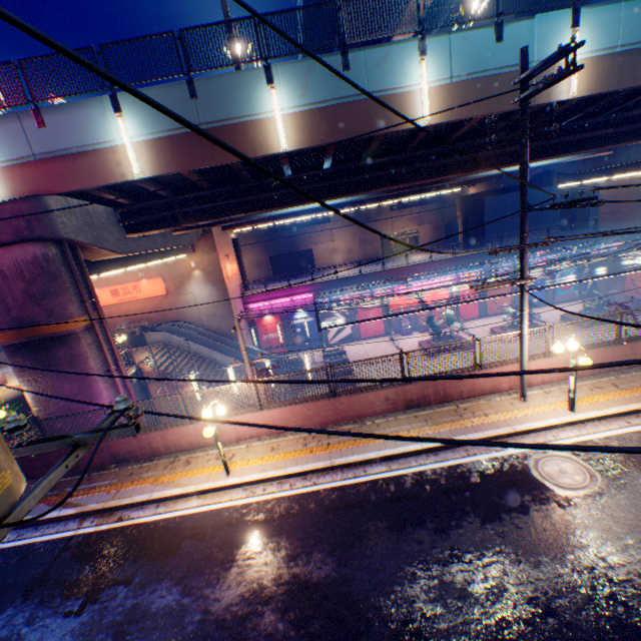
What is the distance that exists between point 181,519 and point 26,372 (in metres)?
8.60

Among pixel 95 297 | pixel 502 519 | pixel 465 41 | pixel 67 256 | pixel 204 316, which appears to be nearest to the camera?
pixel 502 519

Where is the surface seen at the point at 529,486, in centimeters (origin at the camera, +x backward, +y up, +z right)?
(-789, -408, 514)

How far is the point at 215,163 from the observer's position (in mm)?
10992

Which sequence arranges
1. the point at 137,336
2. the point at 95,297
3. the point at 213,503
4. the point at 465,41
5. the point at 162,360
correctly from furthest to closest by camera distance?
the point at 137,336 → the point at 162,360 → the point at 95,297 → the point at 465,41 → the point at 213,503

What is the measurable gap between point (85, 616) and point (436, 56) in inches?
694

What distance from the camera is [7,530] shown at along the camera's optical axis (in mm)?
2047

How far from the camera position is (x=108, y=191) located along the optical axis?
490 inches

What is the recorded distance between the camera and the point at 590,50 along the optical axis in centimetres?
1060

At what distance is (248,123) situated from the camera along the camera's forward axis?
1071 centimetres

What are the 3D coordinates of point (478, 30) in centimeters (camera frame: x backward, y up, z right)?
(-1028, 930, 506)

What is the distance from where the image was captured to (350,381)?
326cm

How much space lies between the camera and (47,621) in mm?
6848

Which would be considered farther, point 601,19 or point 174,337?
point 174,337

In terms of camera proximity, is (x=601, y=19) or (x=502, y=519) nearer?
(x=502, y=519)

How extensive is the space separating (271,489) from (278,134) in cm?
1123

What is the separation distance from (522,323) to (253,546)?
9.75m

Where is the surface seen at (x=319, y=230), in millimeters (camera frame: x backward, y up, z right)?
(-51750, 14474, -81)

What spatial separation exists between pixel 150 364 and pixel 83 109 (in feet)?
50.2

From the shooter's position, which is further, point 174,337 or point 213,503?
point 174,337

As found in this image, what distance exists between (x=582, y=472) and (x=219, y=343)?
24.8 metres

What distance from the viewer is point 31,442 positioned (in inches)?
109

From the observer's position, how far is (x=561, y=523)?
22.6 ft
